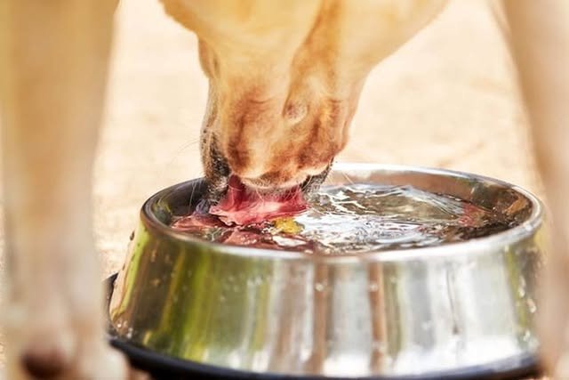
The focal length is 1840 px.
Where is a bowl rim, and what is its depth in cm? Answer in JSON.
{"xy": [374, 254], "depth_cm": 100.8}
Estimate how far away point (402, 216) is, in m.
1.185
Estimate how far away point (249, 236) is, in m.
1.129
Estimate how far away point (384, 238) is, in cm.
112.0
